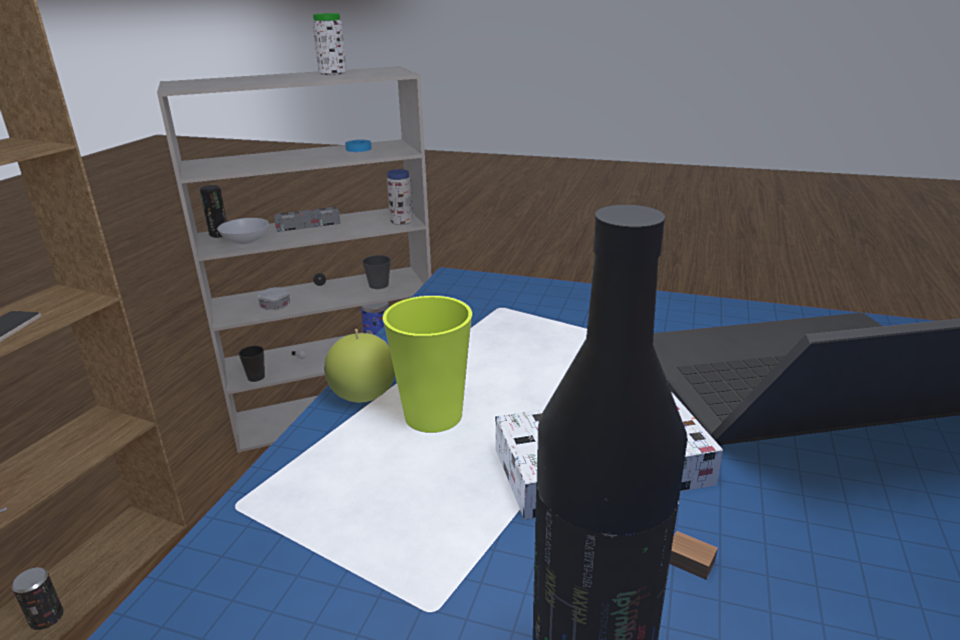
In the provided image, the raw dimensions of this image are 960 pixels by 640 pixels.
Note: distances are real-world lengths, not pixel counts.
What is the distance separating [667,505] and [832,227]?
12.382ft

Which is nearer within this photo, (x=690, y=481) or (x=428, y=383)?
(x=690, y=481)

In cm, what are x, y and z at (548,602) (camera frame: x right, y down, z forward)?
(3.8, 15.8, 37.9)

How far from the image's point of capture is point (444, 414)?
65.0 cm

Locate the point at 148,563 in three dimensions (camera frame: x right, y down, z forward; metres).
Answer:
(-0.790, 0.580, 1.620)

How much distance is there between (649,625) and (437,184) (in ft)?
13.99

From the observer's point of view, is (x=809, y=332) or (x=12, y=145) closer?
(x=809, y=332)

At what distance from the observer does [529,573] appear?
1.653 ft

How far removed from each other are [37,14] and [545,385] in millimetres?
1126

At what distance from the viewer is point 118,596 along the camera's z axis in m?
1.53

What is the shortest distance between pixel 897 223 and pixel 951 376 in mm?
3633

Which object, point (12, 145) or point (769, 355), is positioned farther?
point (12, 145)

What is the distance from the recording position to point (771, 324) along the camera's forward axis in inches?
32.34

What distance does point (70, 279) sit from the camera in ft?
4.83

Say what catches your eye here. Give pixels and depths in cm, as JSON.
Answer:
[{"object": "laptop", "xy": [812, 375], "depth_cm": 52.2}, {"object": "cup", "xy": [430, 359], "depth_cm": 61.1}]

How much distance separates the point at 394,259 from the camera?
3320 millimetres

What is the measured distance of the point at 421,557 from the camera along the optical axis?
0.52 metres

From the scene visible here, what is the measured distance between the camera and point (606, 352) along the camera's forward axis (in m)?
0.32
